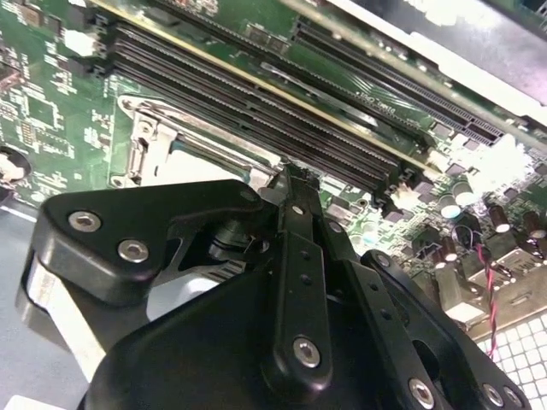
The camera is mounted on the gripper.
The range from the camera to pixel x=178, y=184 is 9.9 cm.
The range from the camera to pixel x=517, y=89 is 6.1 cm.
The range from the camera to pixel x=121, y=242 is 7.0 cm.
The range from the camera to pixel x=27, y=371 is 17.9 cm.
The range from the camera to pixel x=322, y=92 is 13.9 cm.
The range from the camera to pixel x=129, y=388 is 5.0 cm.
